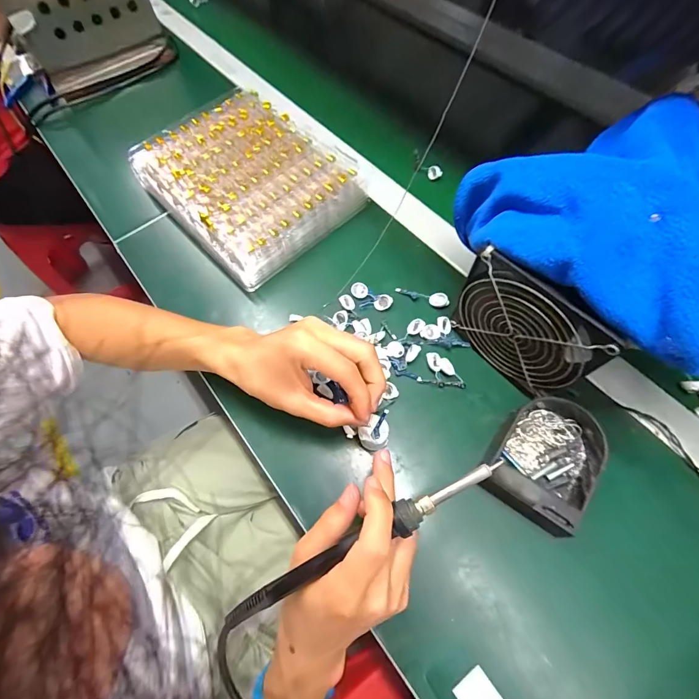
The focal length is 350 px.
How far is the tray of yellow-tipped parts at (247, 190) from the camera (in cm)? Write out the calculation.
Opposite edges: (185, 117), (312, 247)
Actual size ≈ 23.0 cm
Size in the image = √((312 − 185)² + (247 − 117)²) = 182 px
Depth = focal length × actual size ÷ size in the image = 350 × 23.0 ÷ 182 = 44.2 cm
